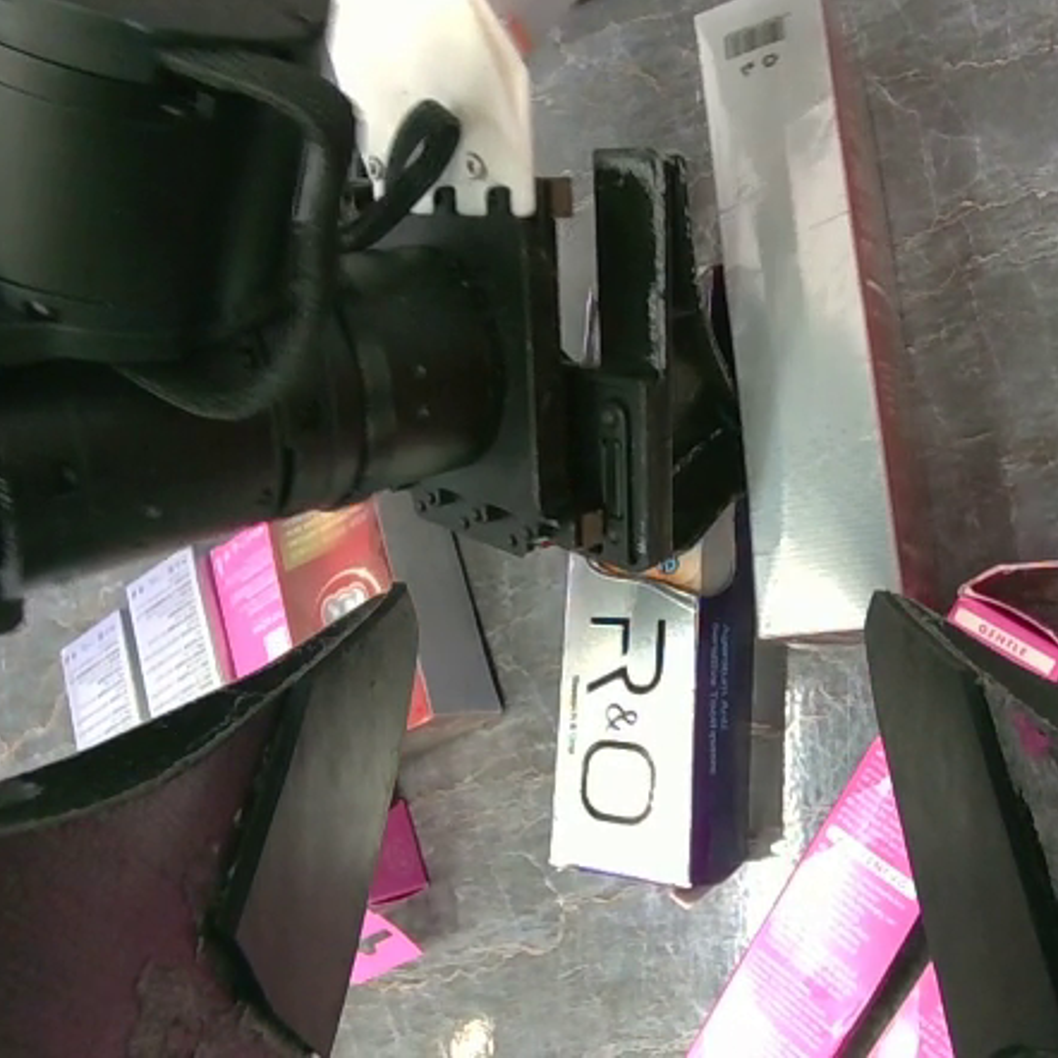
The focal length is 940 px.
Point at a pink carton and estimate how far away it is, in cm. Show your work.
Location: (838, 925)
Edges: (781, 896), (891, 961)
Size in the image = √((891 - 781)² + (961 - 896)²) = 128 px
Physical size ≈ 3.2 cm
Depth = focal length × physical size / size in the image = 940 × 3.2 / 128 = 23.5 cm
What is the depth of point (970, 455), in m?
0.288
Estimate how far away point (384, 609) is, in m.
0.134
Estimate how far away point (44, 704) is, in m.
0.476
